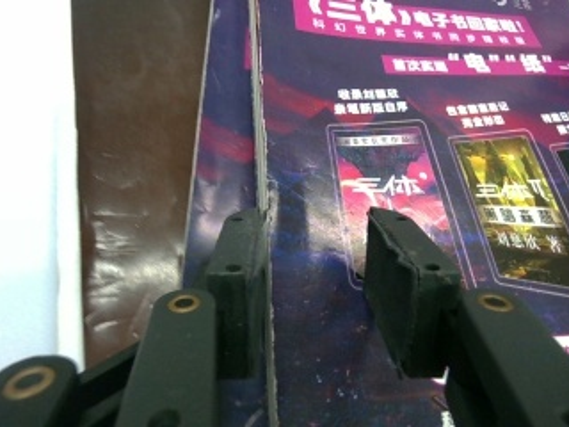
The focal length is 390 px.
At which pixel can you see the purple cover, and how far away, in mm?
[441, 178], 137 mm

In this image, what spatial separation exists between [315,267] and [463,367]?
1.66 inches

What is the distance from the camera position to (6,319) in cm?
10.1

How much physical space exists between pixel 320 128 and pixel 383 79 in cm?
3.9

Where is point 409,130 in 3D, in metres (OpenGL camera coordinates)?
(0.047, 0.031, -0.144)

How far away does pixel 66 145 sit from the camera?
0.401 ft

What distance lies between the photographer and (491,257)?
0.120 m

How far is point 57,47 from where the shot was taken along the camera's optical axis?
5.66 inches

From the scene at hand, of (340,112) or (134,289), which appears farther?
(340,112)

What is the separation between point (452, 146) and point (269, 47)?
0.078 metres

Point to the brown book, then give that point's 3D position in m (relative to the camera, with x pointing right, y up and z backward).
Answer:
(134,132), at (-0.051, 0.027, -0.130)

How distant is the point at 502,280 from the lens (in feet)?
0.357

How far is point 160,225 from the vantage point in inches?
4.67

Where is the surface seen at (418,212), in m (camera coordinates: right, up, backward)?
(0.042, 0.000, -0.119)

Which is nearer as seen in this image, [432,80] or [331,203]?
[331,203]

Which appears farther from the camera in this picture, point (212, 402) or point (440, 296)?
point (440, 296)

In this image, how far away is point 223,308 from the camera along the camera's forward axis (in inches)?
2.75

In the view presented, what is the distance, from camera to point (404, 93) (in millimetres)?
152

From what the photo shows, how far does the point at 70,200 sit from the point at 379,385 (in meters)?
0.100
